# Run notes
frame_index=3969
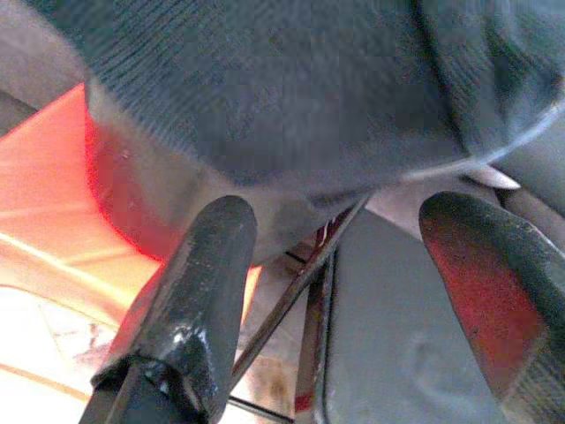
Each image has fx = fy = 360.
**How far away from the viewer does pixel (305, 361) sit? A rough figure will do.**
I'd say 0.41 m.

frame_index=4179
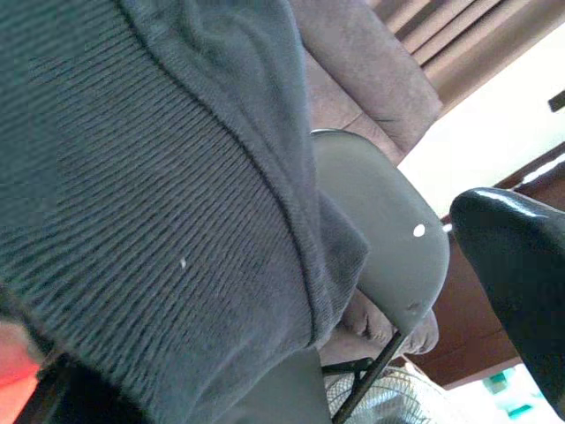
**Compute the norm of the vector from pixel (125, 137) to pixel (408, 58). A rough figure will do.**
Somewhere around 1.11 m.

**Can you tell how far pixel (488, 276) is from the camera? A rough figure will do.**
Roughly 0.09 m from the viewpoint.

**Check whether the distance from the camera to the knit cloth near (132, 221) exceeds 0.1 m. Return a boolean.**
False

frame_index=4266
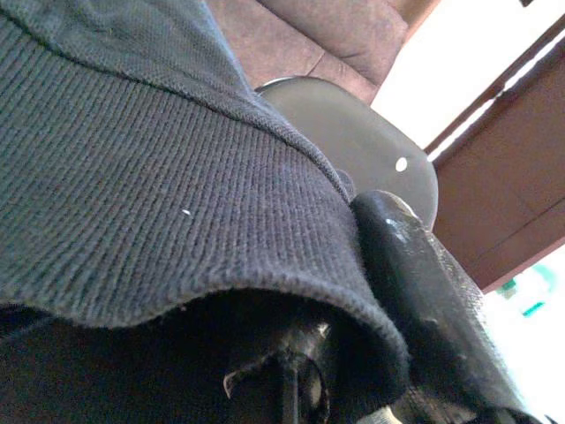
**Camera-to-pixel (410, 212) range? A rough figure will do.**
Close to 0.08 m.

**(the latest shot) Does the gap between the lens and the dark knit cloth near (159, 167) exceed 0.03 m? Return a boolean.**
True

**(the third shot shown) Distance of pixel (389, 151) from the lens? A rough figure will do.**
Around 0.54 m.

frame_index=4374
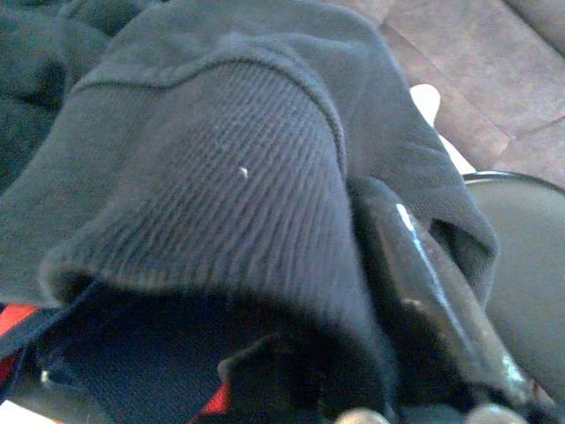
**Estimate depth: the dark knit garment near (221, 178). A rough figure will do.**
It's about 0.05 m away.

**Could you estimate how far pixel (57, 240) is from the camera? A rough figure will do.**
It's 0.07 m away.

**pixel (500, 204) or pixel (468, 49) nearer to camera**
Pixel (500, 204), I think.

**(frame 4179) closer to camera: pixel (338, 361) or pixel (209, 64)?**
Pixel (209, 64), I think.

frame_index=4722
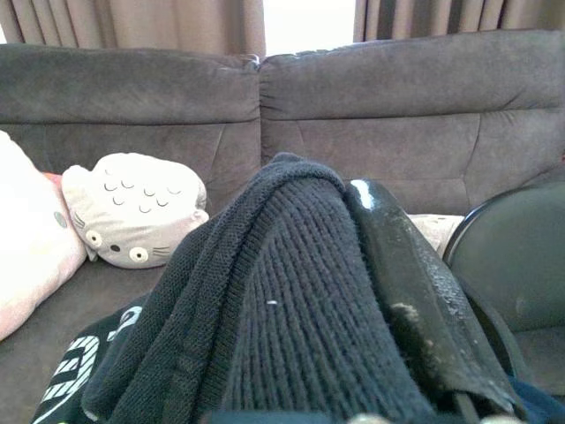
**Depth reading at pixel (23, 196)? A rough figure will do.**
0.68 m from the camera.

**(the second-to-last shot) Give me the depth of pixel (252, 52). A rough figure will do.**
Depth: 0.07 m.

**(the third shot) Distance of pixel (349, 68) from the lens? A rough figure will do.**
Close to 1.04 m.

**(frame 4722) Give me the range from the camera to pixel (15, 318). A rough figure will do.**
0.60 m from the camera.

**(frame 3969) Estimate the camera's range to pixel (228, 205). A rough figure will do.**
Close to 0.09 m.

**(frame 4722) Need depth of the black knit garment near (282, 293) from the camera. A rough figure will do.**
Close to 0.06 m.

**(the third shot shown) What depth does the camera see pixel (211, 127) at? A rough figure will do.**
Its depth is about 0.07 m.

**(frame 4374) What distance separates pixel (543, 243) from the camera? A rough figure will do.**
I'd estimate 0.36 m.

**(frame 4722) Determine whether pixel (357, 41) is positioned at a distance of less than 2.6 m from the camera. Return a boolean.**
True

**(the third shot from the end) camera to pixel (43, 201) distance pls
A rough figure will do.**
I'd estimate 0.06 m.

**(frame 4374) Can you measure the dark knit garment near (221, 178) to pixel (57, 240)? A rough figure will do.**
Straight line: 0.04 m.

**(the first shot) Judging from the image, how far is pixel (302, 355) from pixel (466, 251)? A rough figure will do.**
~0.39 m

